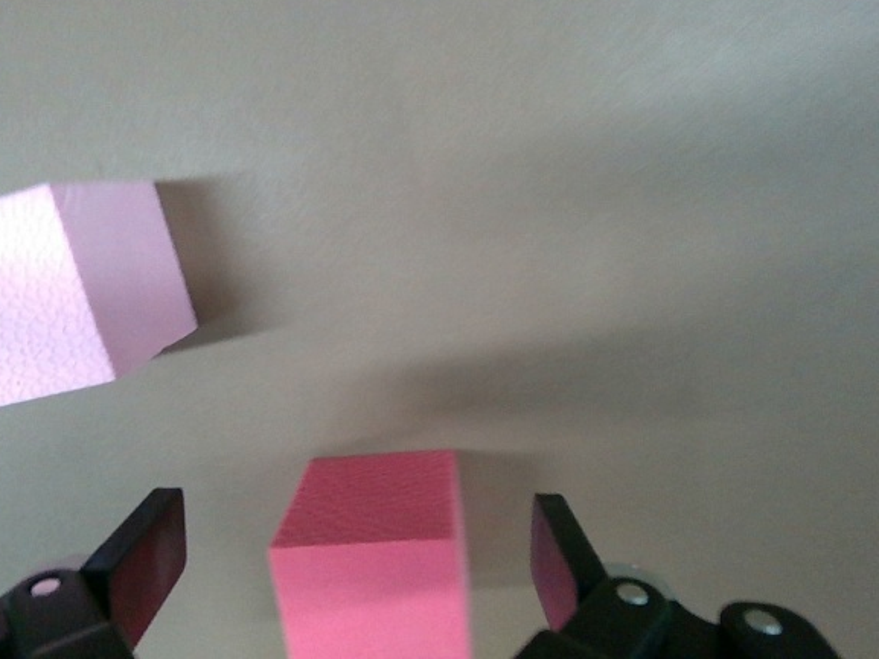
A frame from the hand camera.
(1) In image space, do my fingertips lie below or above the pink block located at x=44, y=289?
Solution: below
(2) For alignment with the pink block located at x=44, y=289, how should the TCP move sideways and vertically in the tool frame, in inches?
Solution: 4 left, 3 up
